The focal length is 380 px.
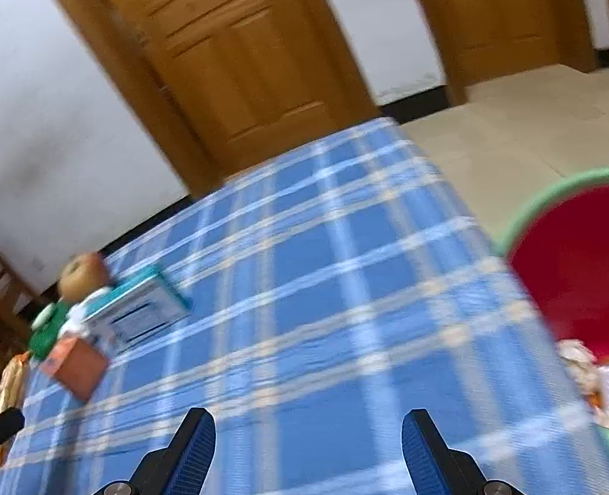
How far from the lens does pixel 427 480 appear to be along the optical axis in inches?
3.13

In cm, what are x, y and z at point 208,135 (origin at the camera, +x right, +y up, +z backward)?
(-50.8, 61.5, -197.3)

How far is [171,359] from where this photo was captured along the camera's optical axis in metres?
0.277

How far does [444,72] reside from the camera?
1590mm

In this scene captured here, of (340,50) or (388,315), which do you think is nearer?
(388,315)

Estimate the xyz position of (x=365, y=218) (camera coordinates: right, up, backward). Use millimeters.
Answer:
(48, 24, -302)

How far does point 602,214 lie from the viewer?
0.262 m

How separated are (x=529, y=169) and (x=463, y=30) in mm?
1004

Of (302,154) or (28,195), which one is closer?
(302,154)

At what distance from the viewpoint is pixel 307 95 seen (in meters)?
1.837

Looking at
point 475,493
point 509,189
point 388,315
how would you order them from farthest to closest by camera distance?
point 509,189 → point 388,315 → point 475,493

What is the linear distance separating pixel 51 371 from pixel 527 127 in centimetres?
165.4

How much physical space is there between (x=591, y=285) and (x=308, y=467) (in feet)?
1.075

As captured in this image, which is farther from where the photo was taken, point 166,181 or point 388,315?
point 166,181

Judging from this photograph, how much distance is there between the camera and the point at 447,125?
155.8cm

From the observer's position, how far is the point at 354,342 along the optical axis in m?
0.216

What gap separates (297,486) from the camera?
160 mm

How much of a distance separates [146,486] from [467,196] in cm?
123.6

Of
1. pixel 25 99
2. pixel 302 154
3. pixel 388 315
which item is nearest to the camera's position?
pixel 388 315

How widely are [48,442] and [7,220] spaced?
6.961 ft

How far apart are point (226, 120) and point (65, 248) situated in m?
1.166

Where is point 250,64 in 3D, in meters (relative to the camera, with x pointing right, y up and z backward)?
(-0.264, 0.918, -1.740)

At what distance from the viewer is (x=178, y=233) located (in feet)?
1.489
